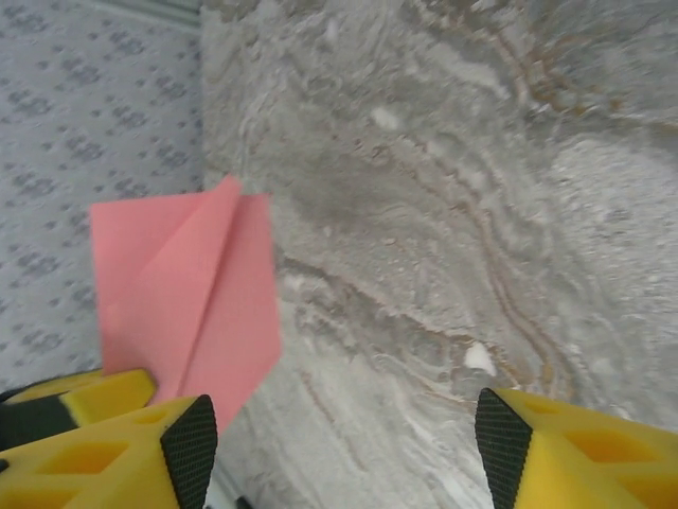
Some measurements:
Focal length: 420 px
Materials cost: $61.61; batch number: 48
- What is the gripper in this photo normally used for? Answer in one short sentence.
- It is used for grasping and moving objects.
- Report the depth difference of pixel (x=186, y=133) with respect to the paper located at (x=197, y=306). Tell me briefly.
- Estimated 465mm.
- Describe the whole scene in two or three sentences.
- A yellow gripper with black textured pads is held above a grey and brown marbled surface. A folded piece of pink paper sits on the left side, next to another yellow and black object. Beyond the edge of the surface on the left is a pale grey-blue area with a darker floral pattern.
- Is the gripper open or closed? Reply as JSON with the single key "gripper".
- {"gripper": "open"}
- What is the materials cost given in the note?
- $61.61
